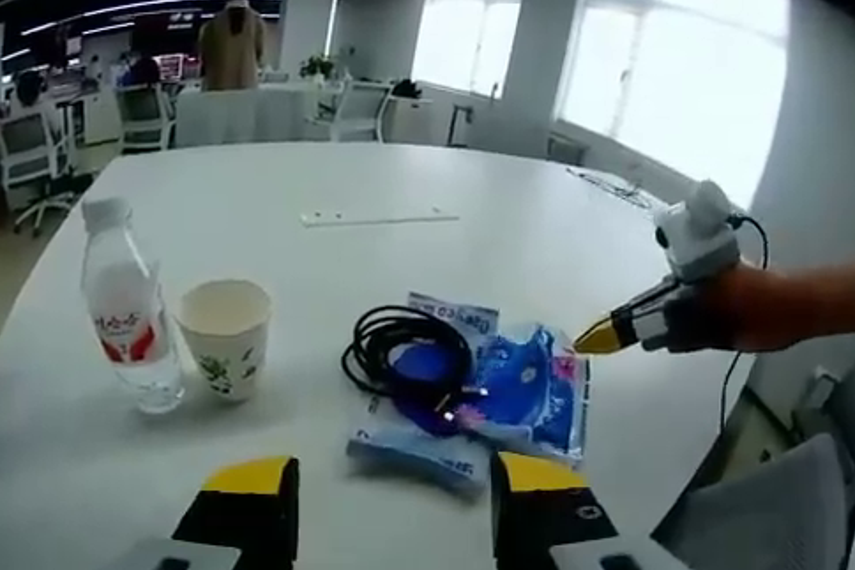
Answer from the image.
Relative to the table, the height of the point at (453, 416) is 2 centimetres.
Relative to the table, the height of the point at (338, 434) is 0 centimetres.
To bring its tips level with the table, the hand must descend 13 centimetres.
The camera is 24 centimetres above the table.
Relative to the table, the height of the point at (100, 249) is 14 centimetres.
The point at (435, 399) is 2 centimetres above the table.
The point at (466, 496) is 0 centimetres above the table.
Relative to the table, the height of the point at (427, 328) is 2 centimetres.
